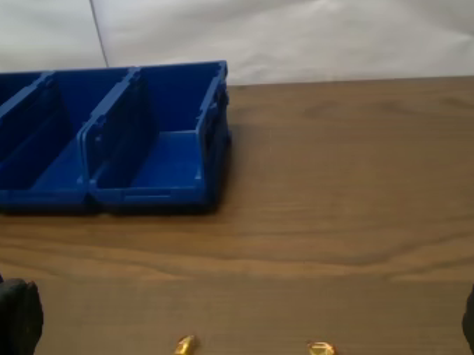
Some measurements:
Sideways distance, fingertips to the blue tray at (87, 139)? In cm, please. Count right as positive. -14.3
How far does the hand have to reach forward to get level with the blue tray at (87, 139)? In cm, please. 25.2
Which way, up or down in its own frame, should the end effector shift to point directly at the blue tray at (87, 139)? down
